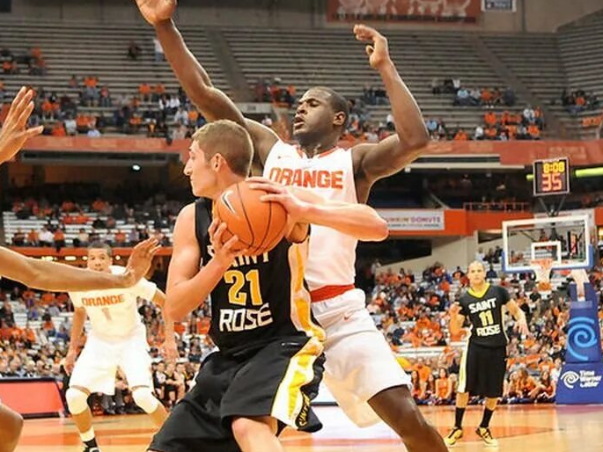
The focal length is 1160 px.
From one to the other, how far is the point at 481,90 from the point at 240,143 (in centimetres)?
4492

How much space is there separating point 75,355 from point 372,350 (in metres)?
7.02

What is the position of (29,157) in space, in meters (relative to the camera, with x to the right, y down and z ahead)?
(-9.85, -2.48, 41.61)

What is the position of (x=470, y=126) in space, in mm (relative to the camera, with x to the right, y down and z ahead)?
(6724, -3974, 46918)

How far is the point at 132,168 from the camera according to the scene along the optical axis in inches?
1791

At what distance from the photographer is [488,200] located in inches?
1863

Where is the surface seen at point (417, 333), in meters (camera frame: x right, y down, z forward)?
(3.21, 2.99, 32.20)

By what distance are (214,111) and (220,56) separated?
42393mm

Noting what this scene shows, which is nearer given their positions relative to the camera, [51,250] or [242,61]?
[51,250]

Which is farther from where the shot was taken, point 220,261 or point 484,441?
point 484,441

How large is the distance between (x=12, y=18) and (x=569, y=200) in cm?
2392

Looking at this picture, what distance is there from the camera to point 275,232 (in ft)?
14.4

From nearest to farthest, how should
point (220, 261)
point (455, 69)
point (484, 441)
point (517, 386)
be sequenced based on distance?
point (220, 261)
point (484, 441)
point (517, 386)
point (455, 69)

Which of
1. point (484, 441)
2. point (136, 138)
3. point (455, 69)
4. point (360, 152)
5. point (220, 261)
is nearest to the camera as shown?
point (220, 261)

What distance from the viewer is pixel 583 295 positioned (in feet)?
79.6

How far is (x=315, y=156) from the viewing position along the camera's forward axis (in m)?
5.74

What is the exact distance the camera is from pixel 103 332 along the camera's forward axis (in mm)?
11403

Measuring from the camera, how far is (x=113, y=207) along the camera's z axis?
4230 cm

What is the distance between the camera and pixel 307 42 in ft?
162

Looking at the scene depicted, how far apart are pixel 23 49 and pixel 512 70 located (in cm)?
2055

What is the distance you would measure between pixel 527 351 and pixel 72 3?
2866 centimetres

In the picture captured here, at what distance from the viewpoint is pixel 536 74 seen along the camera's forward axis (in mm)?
50405

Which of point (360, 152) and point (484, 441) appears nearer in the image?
point (360, 152)
